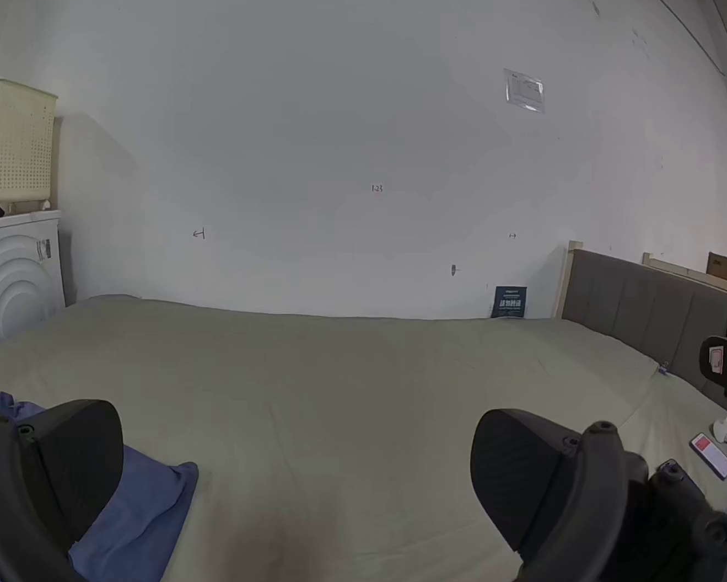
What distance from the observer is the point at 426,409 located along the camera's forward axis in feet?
2.051

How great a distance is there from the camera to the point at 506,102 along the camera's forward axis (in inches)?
43.20

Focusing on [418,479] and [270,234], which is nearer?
[418,479]

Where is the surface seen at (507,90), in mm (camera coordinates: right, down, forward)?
(663, -819, 1084)

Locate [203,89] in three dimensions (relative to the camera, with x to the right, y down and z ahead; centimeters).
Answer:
(-55.7, -73.8, 87.1)

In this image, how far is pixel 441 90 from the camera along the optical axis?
3.408ft

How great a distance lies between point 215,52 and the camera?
835mm

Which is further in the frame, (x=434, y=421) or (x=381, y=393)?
(x=381, y=393)

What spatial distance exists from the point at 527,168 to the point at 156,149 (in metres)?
1.510

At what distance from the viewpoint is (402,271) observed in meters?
1.199

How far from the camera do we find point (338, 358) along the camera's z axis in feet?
2.685

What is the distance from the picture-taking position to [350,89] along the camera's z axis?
0.978m

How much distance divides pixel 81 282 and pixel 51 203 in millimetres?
392

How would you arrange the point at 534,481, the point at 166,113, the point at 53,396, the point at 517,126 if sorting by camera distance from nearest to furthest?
the point at 534,481, the point at 53,396, the point at 166,113, the point at 517,126

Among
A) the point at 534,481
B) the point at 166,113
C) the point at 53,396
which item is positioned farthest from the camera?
the point at 166,113

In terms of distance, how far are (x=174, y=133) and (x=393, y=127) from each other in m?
0.819

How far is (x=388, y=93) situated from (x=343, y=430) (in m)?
1.089

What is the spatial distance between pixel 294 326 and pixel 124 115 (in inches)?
41.61

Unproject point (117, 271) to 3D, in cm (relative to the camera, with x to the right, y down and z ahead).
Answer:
(-98.2, -6.0, 99.3)

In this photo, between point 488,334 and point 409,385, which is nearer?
point 409,385

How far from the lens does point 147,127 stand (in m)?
0.866

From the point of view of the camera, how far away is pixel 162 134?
2.915 ft

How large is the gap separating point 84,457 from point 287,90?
1.182 meters
